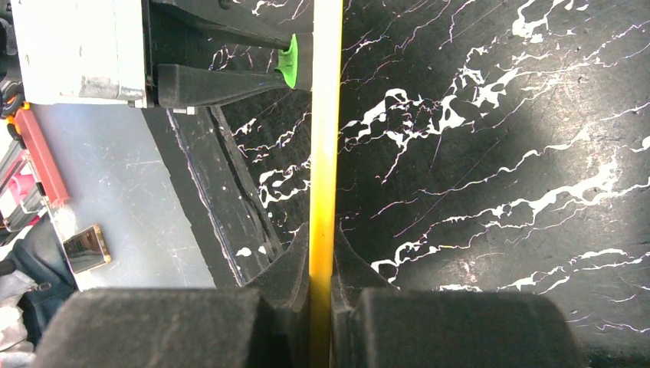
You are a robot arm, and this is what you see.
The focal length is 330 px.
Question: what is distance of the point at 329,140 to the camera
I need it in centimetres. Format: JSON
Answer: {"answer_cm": 8}

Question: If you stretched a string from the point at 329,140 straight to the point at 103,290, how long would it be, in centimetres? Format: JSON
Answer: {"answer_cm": 6}

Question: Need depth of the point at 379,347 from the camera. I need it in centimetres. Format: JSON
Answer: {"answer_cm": 3}

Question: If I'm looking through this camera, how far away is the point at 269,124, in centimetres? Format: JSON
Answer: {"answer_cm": 39}

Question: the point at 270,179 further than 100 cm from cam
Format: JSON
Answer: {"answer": false}

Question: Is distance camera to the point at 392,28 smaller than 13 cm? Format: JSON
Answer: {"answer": false}

